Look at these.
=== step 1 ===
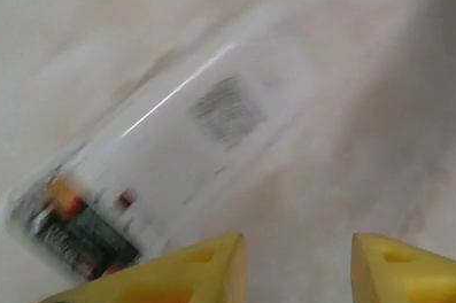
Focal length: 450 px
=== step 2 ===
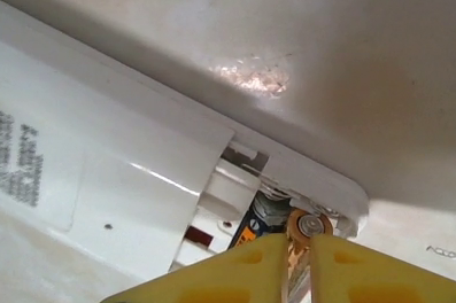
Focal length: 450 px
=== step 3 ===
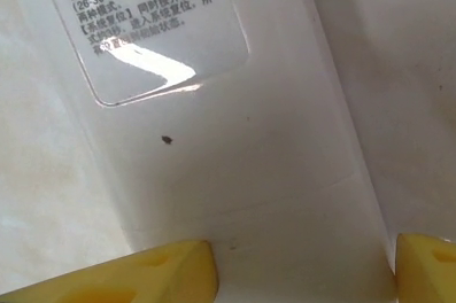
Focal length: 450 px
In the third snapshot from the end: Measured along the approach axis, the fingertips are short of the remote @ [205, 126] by 81 mm.
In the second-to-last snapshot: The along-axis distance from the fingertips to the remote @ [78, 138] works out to 13 mm.
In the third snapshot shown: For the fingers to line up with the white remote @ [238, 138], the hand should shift 11 mm left.
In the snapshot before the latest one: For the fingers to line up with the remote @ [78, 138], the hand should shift 47 mm left.
